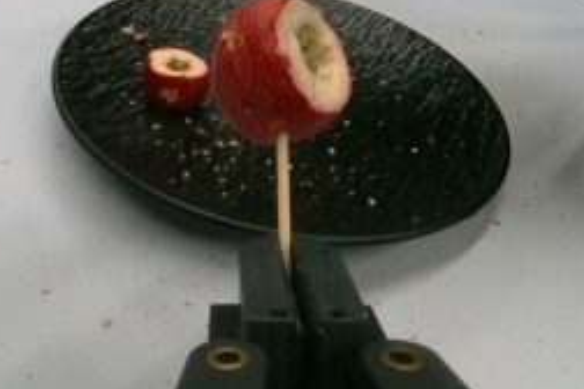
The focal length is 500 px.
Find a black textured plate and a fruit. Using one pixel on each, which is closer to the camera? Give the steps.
Black textured plate: pixel (397, 174), depth: about 21.3 cm
Fruit: pixel (281, 75), depth: about 8.1 cm
Comparison: 8.1 < 21.3
Answer: fruit
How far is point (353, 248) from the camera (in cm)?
19.7
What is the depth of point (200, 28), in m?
0.27
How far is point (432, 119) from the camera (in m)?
0.24
